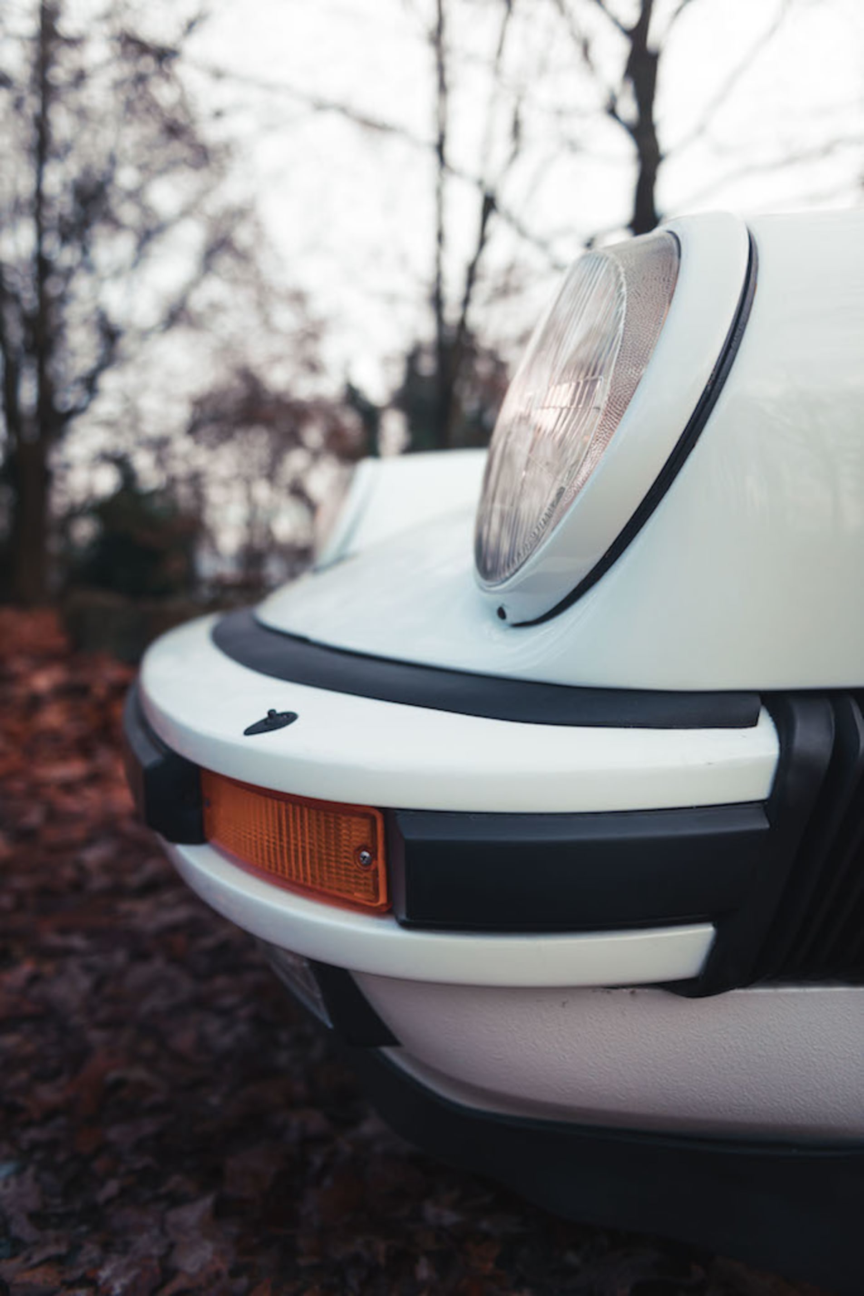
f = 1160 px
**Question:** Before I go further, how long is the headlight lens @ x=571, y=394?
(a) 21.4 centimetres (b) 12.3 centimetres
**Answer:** a

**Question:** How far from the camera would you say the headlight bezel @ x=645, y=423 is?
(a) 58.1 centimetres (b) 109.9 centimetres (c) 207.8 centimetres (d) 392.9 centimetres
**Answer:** a

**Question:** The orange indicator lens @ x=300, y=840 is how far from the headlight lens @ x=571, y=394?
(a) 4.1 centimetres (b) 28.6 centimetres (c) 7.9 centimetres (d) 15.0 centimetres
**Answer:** b

